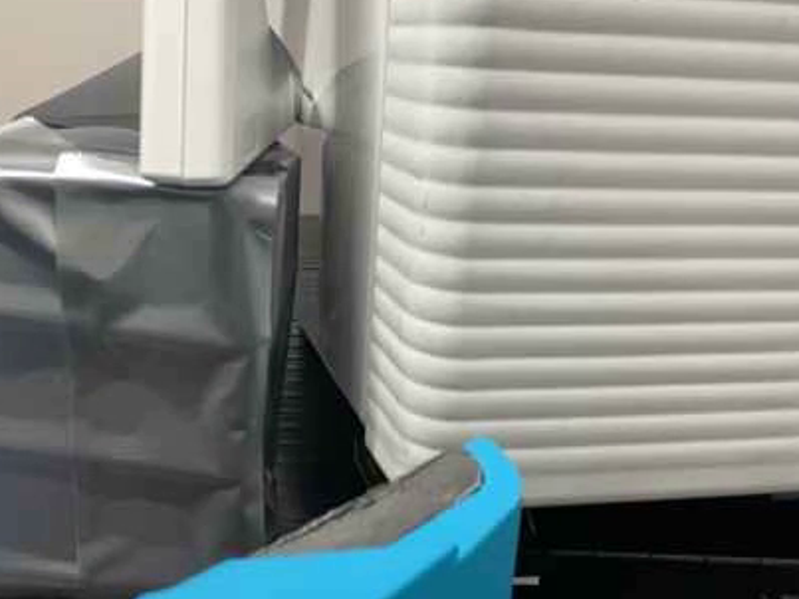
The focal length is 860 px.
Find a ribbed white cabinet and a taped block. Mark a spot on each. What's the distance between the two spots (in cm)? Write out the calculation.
Ribbed white cabinet: pixel (665, 173), depth ≈ 18.2 cm
Taped block: pixel (92, 373), depth ≈ 21.1 cm
Gap across the image ≈ 13.6 cm
Depth gap = 21.1 - 18.2 = 2.9 cm
Straight-line distance = √(gap across the image² + depth gap²) = √(13.6² + 2.9²) = 13.9 cm
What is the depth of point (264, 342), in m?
0.209
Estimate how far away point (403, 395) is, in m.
0.200
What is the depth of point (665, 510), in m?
0.287
